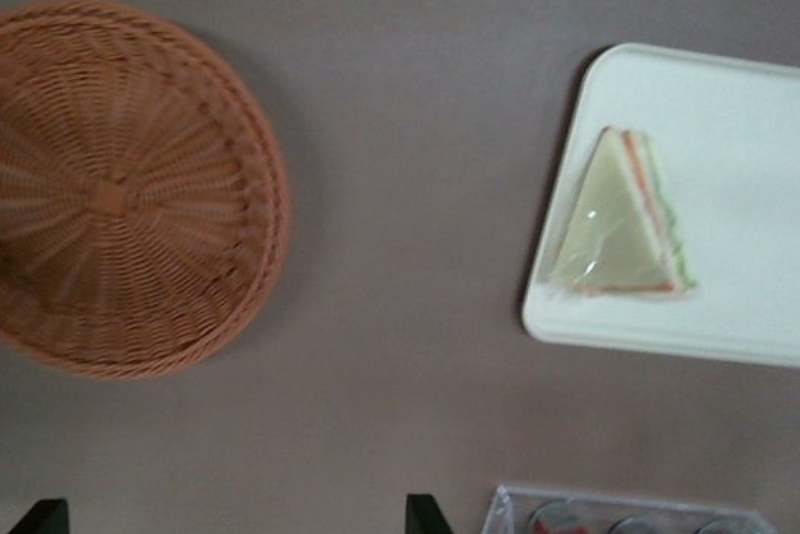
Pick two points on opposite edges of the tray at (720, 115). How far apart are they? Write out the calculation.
True span: about 27.6 cm
Edges: (659, 351), (690, 52)
Apparent span = sqrt((690 - 659)^2 + (351 - 52)^2) = 301 px
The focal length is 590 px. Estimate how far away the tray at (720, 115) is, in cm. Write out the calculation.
Distance from the camera = focal length * true span / apparent span = 590 * 27.6 / 301 = 54.1 cm
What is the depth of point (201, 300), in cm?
51.3
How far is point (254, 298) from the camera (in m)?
0.48
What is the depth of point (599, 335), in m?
0.56
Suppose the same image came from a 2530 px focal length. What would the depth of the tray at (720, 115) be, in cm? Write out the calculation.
Distance from the camera = focal length * true span / apparent span = 2530 * 27.6 / 301 = 232.0 cm
